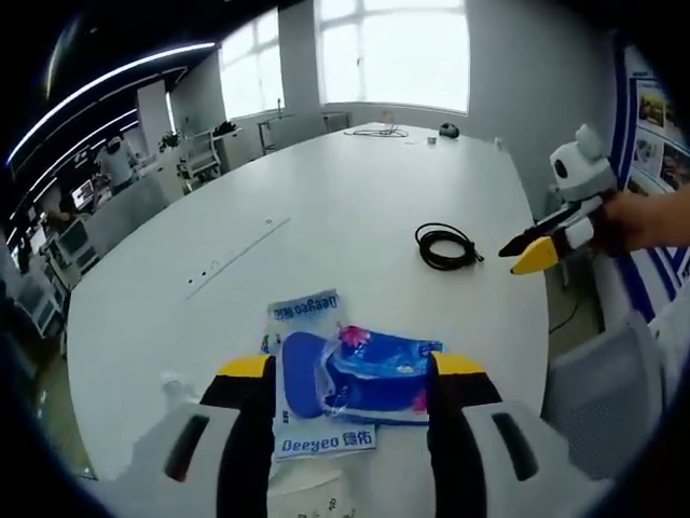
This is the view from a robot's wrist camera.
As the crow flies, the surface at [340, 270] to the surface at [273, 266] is 0.122 meters.
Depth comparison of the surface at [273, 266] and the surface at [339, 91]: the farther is the surface at [339, 91].
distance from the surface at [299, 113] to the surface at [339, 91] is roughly 0.683 meters
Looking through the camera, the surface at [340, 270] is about 0.375 meters away.
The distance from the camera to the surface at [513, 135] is 1.473 meters.
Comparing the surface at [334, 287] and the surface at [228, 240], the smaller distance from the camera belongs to the surface at [334, 287].
